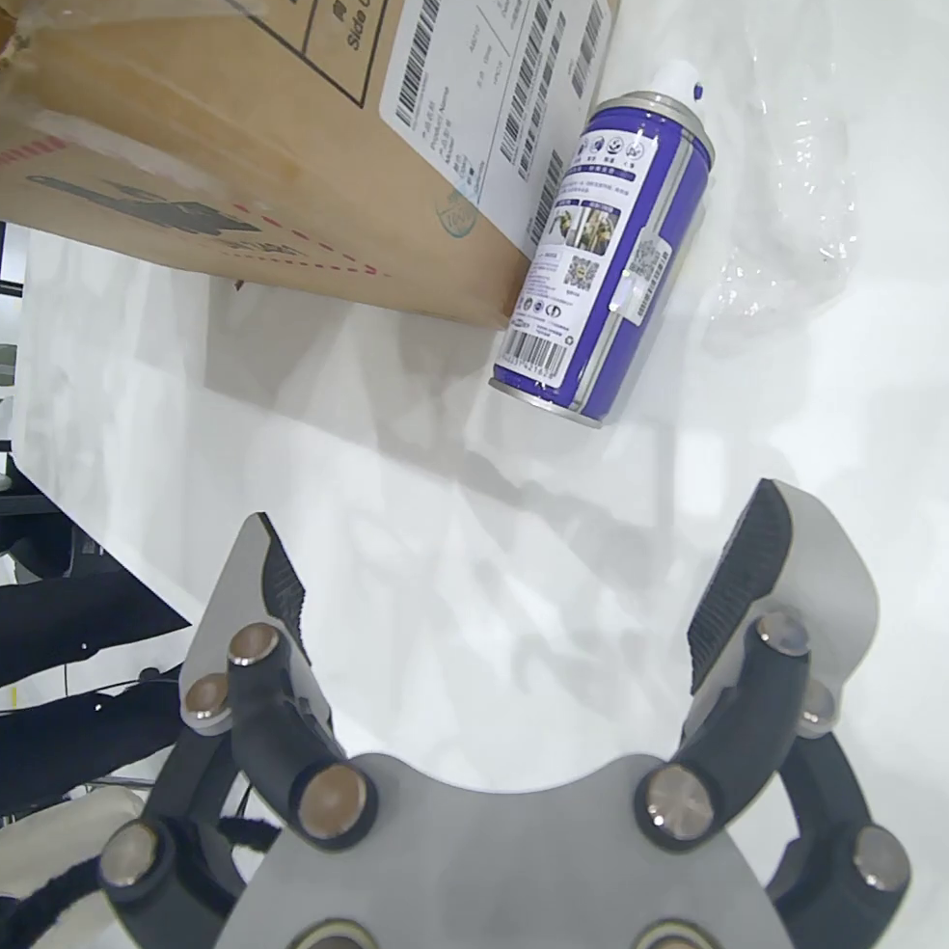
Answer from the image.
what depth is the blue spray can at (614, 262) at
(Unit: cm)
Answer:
About 14.3 cm
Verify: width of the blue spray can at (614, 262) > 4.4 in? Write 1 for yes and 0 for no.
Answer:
0
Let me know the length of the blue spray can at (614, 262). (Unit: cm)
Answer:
About 10.7 cm
